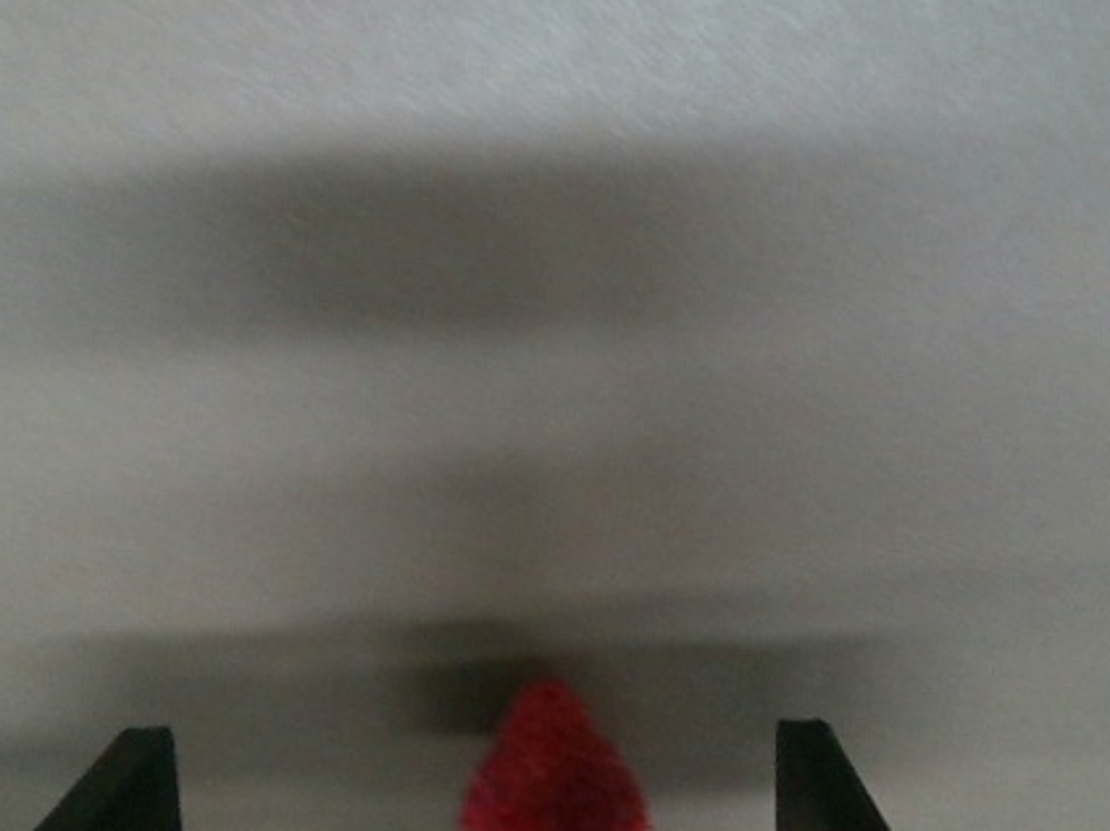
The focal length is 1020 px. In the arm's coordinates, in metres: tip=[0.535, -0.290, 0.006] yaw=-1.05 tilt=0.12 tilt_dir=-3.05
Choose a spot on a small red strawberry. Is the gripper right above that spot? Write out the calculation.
Small red strawberry: pixel (553, 824)
Going straight down, the gripper lands at: (485, 700)
Gap right in the picture: about 0.012 m
Gap up in the picture: about -0.009 m
Picture right, in the arm's axes = (cos(yaw), sin(yaw)) = (cos(-1.05), sin(-1.05)) = (0.498, -0.867)
Picture up, in the arm's axes = (-sin(yaw), cos(yaw)) = (0.867, 0.498)
Move = gap right * picture right + gap up * picture up = 0.012 * (0.498, -0.867) + (-0.009) * (0.867, 0.498) = (-0.002, -0.015) m
New position = tip + move = (0.535, -0.290) + (-0.002, -0.015) = (0.533, -0.305) m
Length of the move = sqrt((-0.002)^2 + (-0.015)^2) = 0.015 m
Lined up (within 0.02 m)? 0.015 < 0.02, so yes
